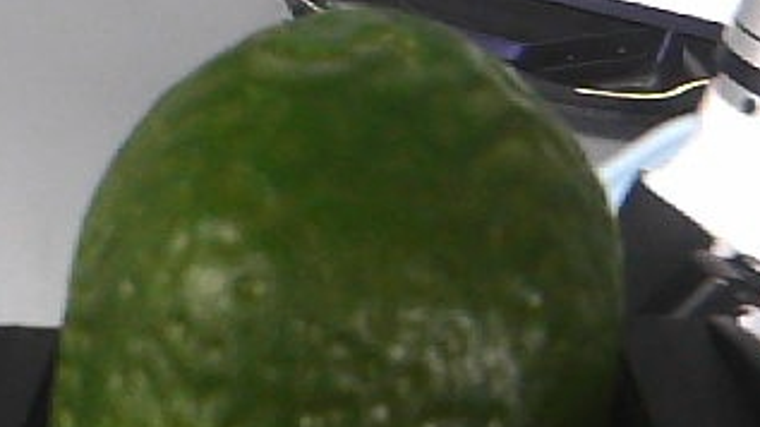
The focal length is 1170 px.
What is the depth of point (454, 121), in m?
0.10
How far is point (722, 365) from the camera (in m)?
0.11
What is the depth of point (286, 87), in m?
0.10
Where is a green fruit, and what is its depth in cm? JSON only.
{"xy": [329, 394], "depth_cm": 8.9}
